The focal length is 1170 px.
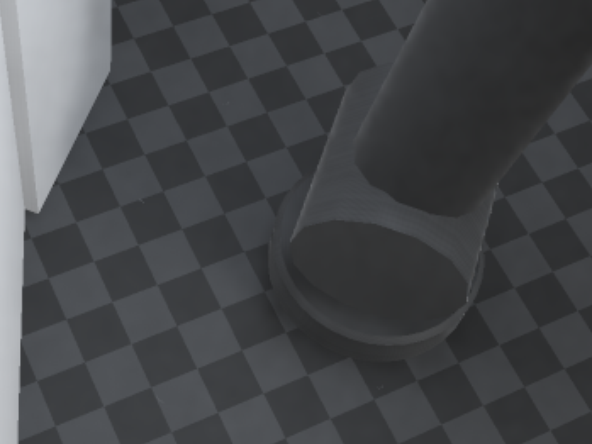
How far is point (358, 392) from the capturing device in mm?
723

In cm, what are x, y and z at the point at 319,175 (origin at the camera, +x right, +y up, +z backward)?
(1.3, 2.6, -65.9)

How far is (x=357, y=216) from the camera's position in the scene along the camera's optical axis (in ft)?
2.02

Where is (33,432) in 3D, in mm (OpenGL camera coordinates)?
(-154, -123, -681)

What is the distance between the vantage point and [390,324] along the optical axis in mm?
708

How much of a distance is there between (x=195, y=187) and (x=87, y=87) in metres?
0.10

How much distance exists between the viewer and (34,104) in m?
0.65

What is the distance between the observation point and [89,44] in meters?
0.72

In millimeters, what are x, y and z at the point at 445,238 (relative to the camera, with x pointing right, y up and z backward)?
(78, -8, -618)

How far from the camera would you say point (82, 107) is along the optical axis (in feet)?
2.50

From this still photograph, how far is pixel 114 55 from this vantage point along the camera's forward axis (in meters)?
0.81

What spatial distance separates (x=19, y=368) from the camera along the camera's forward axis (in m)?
0.69

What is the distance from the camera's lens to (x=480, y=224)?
64.6cm
